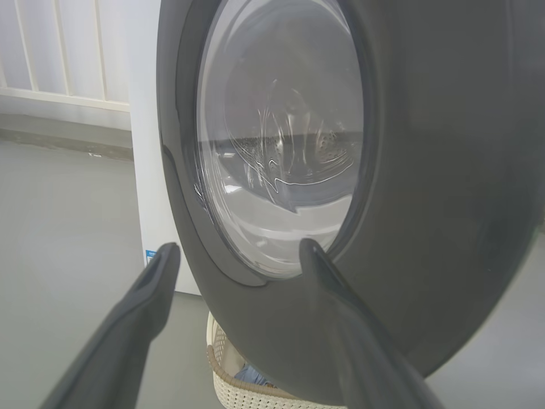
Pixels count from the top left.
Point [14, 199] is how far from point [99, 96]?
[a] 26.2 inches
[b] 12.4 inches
[a] 26.2 inches
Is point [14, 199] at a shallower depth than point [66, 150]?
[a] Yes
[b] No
[a] Yes
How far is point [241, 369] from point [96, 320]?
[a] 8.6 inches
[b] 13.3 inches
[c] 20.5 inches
[b] 13.3 inches
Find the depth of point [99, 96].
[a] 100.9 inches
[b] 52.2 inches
[b] 52.2 inches
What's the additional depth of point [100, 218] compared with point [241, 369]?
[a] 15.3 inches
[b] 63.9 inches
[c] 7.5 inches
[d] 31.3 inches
[a] 15.3 inches
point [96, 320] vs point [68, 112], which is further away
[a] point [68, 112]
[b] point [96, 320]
[a] point [68, 112]
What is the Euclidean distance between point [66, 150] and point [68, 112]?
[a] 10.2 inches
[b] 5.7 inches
[a] 10.2 inches
